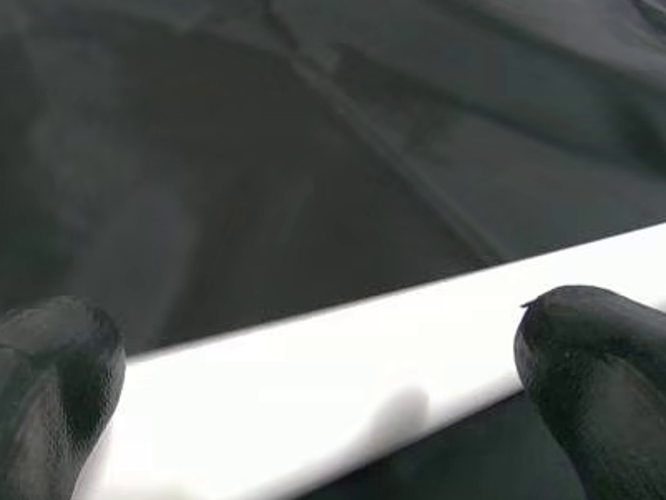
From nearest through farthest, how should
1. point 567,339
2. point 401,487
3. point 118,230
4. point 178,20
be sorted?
point 567,339 < point 401,487 < point 118,230 < point 178,20

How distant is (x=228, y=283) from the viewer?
0.212 meters

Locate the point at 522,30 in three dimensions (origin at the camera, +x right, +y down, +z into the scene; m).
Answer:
(0.111, -0.130, 0.423)

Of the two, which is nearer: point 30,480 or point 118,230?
point 30,480

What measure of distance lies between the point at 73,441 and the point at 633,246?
196mm

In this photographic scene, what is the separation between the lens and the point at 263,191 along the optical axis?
0.249 metres

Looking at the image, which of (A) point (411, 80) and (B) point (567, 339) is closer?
(B) point (567, 339)

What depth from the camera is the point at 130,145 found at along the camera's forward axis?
0.826 feet

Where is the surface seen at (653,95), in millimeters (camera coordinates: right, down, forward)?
(175, -84, 396)

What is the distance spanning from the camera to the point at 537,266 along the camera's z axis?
19.7 cm

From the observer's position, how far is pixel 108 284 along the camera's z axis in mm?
199

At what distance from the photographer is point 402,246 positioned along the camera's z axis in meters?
0.248

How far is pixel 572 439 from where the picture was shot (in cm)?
9.2

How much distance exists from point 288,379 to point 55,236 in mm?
109

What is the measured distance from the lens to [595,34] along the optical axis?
44.5cm

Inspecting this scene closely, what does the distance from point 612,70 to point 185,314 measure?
314 millimetres

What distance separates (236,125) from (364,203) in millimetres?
64

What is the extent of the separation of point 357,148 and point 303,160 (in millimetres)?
29

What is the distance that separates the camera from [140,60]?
0.989 feet

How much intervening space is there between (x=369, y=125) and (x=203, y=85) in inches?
2.97

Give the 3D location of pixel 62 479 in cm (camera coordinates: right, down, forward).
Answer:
(-3.1, 2.7, 7.5)

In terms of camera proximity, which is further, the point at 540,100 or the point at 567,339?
the point at 540,100

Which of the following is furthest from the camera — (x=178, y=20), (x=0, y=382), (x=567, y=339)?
(x=178, y=20)
